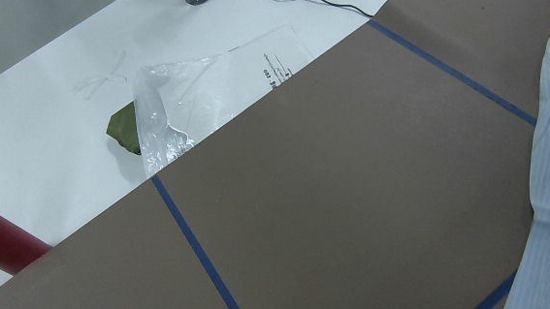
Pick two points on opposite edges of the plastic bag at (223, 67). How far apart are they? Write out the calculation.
Physical span ≈ 34.8 cm
Endpoints: (138, 128), (280, 27)
Span in pixels = √((280 - 138)² + (128 - 27)²) = 174 px
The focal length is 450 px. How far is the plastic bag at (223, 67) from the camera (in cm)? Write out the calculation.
Depth = focal length × physical span / span in pixels = 450 × 34.8 / 174 = 90.0 cm
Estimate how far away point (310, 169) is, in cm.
57.3
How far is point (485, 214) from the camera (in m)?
0.483
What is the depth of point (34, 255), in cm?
67.9
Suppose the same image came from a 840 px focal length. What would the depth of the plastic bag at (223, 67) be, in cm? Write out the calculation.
Depth = focal length × physical span / span in pixels = 840 × 34.8 / 174 = 168.0 cm
